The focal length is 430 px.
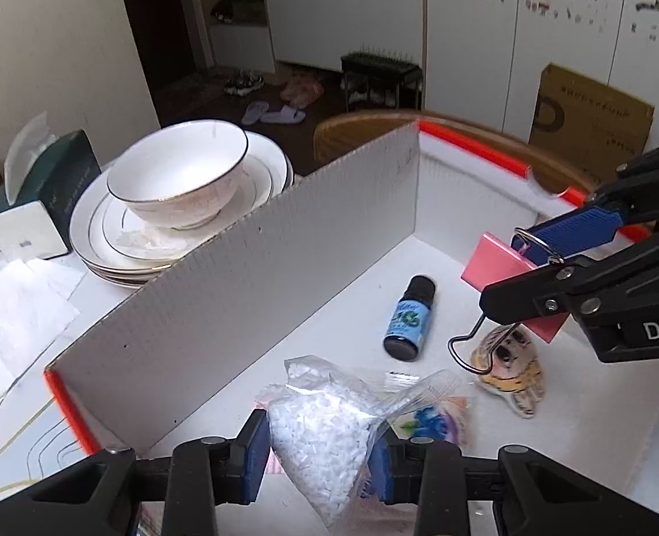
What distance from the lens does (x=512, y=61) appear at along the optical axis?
1.508 metres

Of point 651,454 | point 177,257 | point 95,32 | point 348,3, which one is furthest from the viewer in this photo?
point 348,3

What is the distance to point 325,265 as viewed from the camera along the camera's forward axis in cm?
29.2

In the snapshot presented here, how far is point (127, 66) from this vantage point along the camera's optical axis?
3.432 feet

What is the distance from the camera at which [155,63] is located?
2.553m

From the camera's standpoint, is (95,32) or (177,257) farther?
(95,32)

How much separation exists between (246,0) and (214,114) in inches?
30.65

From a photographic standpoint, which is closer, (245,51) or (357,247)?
(357,247)

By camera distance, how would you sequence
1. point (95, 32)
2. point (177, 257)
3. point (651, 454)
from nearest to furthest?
point (651, 454), point (177, 257), point (95, 32)

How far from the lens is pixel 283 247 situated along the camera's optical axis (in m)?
0.254

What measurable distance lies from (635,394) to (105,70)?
1.296 meters

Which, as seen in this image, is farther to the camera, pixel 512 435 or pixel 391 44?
pixel 391 44

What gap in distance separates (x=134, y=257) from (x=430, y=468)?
28.9 centimetres

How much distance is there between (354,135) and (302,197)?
27.6 centimetres

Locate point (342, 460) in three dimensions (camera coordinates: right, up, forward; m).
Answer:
(0.004, -0.061, 0.127)

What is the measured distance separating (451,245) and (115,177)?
274 mm

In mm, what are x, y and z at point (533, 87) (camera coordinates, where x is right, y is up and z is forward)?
(825, 754, 1512)

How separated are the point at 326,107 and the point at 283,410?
228.5cm

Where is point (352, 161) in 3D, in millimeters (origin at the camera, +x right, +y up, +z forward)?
(14, 66, 263)

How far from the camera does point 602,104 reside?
124.1cm

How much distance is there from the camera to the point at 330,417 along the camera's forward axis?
0.440ft

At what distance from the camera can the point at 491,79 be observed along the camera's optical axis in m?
1.625

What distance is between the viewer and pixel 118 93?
106.7cm
